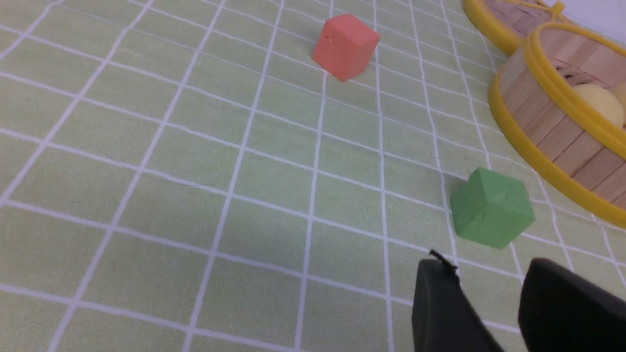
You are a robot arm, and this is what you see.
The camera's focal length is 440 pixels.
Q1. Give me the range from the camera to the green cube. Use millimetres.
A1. About 271 millimeters

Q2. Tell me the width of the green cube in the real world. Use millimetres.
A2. About 54 millimeters

